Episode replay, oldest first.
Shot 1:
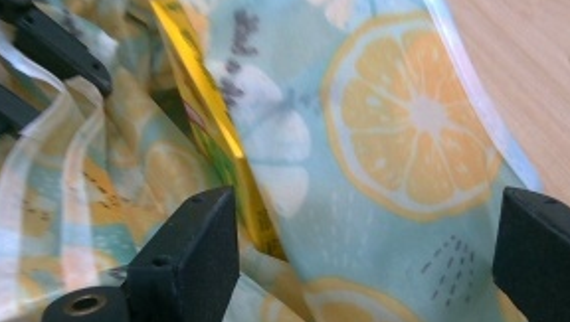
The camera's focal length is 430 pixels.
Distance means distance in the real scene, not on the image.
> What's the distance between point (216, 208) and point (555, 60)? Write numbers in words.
Twenty-seven centimetres.
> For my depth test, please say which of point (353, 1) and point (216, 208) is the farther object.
Point (353, 1).
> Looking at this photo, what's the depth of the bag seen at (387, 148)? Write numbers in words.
Thirteen centimetres.
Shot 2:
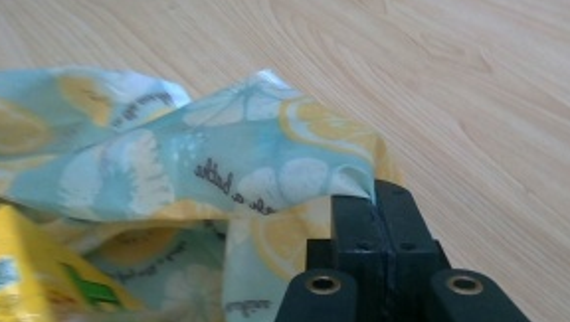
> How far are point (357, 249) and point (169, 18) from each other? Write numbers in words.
Thirty-five centimetres.
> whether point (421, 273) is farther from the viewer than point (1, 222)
No.
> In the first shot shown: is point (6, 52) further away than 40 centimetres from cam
No.
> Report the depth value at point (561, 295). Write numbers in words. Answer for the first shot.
Seven centimetres.
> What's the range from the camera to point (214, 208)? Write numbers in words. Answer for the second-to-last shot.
Nine centimetres.
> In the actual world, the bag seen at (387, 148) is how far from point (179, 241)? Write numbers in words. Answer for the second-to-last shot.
Eight centimetres.
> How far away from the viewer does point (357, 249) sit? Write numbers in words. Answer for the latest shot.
Eight centimetres.
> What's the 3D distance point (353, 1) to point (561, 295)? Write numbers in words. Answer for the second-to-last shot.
Ten centimetres.
